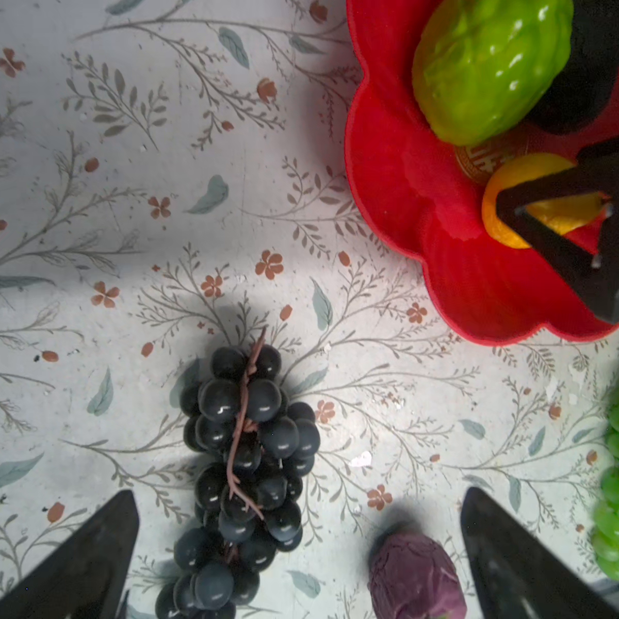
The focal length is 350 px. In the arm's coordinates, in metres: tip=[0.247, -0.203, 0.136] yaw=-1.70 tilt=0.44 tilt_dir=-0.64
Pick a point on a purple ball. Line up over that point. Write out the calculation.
Purple ball: at (416, 579)
Going straight down, the gripper lands at: (260, 418)
Offset right in the picture ≈ 0.095 m
Offset up in the picture ≈ -0.110 m
Picture right, in the arm's axes = (cos(yaw), sin(yaw)) = (cos(-1.70), sin(-1.70)) = (-0.129, -0.992)
Picture up, in the arm's axes = (-sin(yaw), cos(yaw)) = (0.992, -0.129)
Move = offset right × picture right + offset up × picture up = 0.095 × (-0.129, -0.992) + (-0.110) × (0.992, -0.129) = (-0.121, -0.080) m
Target = tip + move = (0.247, -0.203) + (-0.121, -0.080) = (0.126, -0.283) m
Distance to move = √((-0.121)² + (-0.080)²) = 0.145 m
Lined up before moving (within 0.02 m)? 0.145 ≥ 0.02, so no
